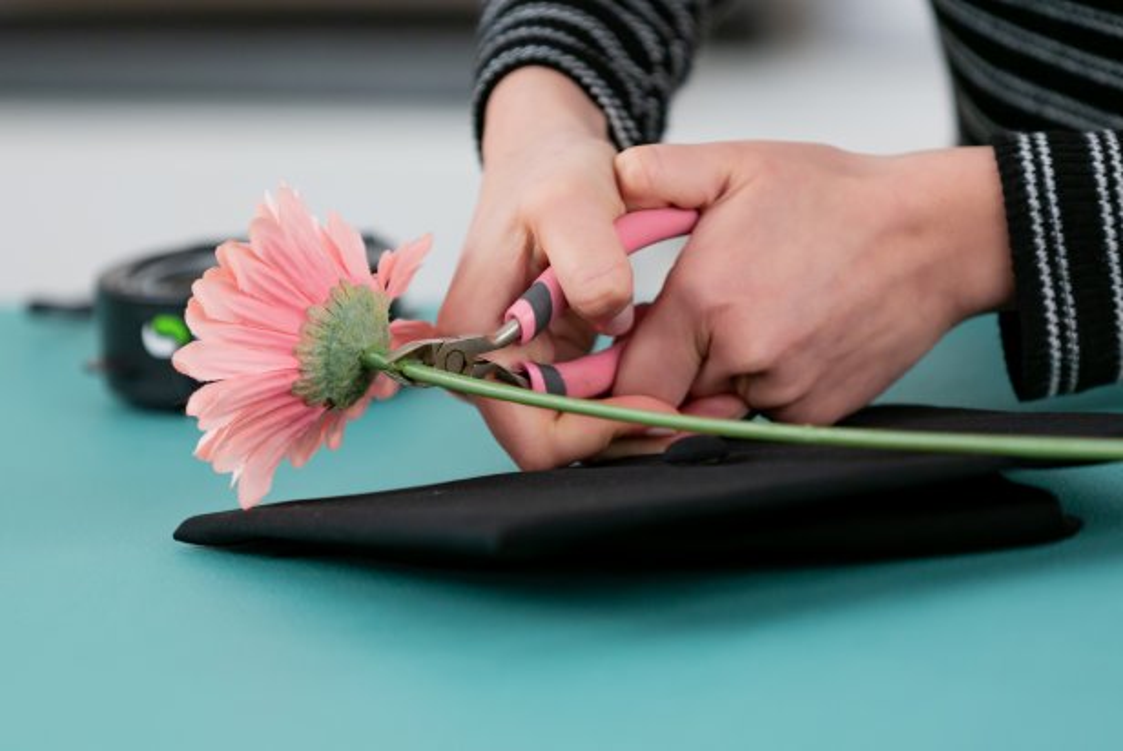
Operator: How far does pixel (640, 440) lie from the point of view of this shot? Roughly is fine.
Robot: ~29 inches
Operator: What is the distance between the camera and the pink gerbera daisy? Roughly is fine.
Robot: ~26 inches
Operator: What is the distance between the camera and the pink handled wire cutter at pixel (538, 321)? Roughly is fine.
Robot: ~28 inches
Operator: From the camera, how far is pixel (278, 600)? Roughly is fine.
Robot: ~26 inches
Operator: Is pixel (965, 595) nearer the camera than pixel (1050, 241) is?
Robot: Yep
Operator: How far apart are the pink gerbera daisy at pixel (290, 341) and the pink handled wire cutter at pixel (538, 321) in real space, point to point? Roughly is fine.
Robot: ~3 inches
